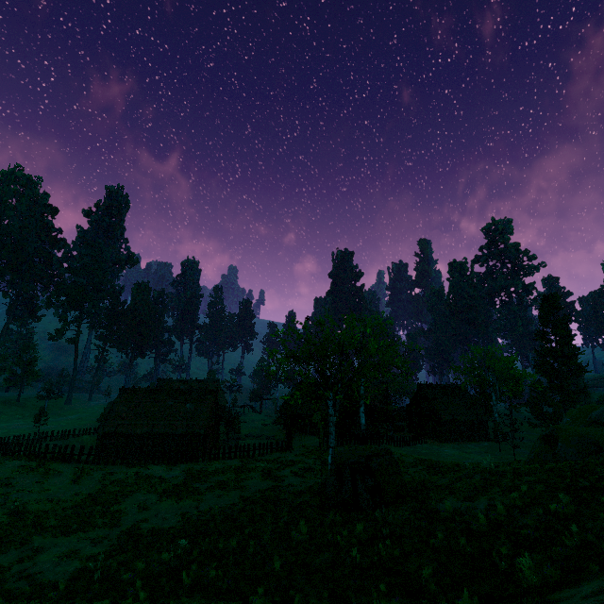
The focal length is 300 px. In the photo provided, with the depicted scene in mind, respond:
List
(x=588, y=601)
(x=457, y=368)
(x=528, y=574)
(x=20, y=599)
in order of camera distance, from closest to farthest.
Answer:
(x=588, y=601), (x=528, y=574), (x=20, y=599), (x=457, y=368)

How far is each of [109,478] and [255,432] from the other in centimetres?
3071

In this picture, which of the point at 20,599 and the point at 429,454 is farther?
the point at 429,454

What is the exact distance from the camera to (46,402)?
5669 cm

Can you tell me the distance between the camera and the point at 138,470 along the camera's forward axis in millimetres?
24203

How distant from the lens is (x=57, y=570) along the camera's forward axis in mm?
11422

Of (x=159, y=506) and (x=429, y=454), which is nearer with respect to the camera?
(x=159, y=506)

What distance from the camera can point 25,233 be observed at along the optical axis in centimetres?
7400

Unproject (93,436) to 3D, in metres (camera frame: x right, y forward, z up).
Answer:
(-28.45, 41.28, -18.38)

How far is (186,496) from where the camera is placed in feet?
62.8

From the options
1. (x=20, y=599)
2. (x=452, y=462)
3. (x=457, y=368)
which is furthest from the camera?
(x=457, y=368)

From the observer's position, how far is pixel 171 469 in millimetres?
25125

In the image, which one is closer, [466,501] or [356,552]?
[356,552]

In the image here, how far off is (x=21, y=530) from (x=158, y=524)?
6.92 m

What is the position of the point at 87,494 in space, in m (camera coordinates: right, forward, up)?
(-13.93, 19.59, -12.52)

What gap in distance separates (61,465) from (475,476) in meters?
28.1

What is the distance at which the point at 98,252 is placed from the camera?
69062 mm

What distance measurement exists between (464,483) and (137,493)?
2016 cm

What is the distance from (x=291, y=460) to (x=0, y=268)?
83466mm

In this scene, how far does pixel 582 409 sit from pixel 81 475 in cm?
3873

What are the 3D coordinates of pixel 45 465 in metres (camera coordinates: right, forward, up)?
(-19.02, 22.42, -12.16)

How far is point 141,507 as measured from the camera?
18.0 meters

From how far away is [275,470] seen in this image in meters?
23.8
